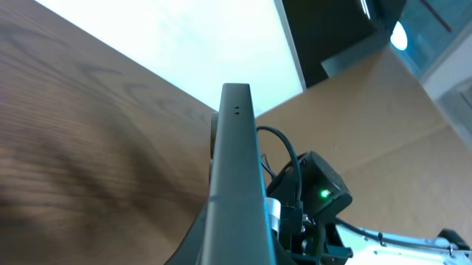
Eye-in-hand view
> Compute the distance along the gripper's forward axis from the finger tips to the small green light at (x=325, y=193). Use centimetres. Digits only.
11.6
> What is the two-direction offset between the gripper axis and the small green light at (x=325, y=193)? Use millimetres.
right 88; down 88
